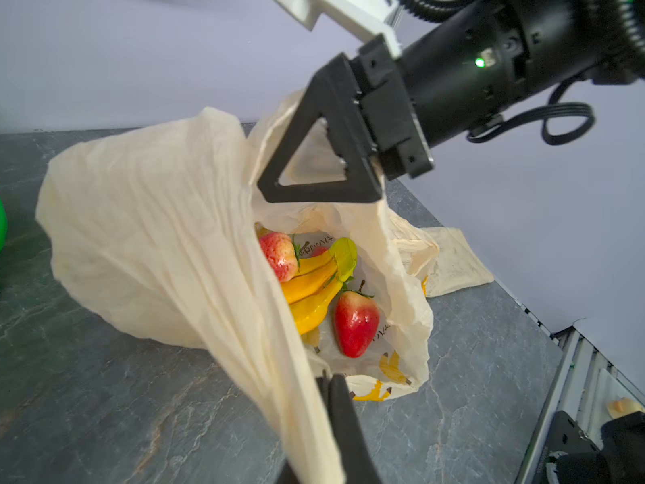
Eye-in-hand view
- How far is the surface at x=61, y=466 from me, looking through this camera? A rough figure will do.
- roughly 0.22 meters
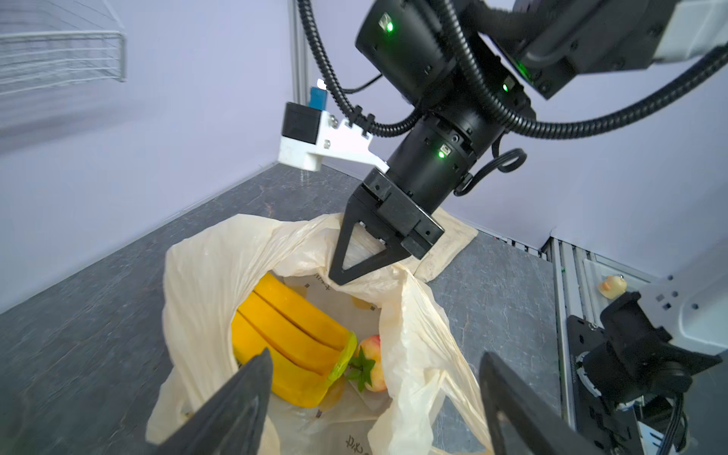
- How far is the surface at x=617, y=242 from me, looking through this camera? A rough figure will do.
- roughly 0.56 meters
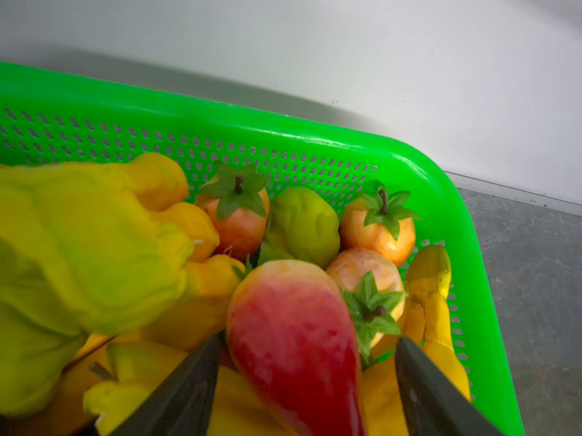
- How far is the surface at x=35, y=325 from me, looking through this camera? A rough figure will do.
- roughly 0.09 meters
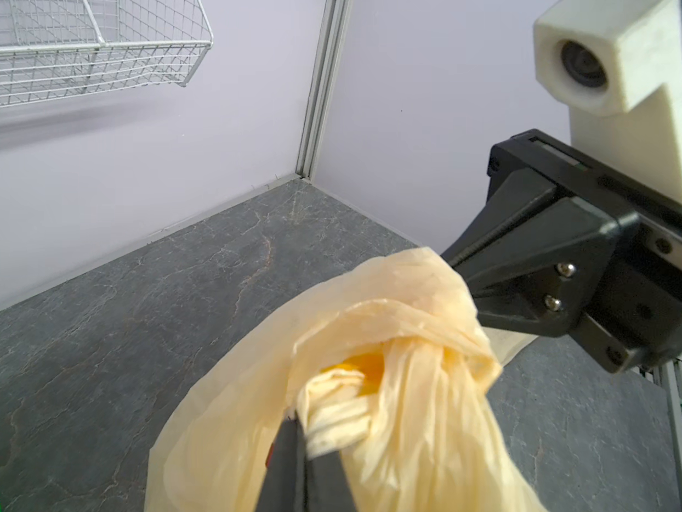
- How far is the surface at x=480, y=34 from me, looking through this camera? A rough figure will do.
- roughly 0.62 meters
